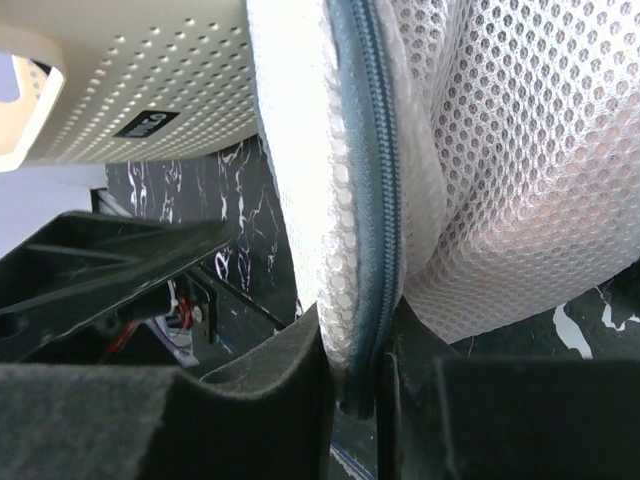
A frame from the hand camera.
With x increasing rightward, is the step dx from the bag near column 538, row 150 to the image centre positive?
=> no
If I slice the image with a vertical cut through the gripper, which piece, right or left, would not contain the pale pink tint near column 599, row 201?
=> left
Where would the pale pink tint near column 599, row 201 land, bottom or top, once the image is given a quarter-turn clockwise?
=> bottom
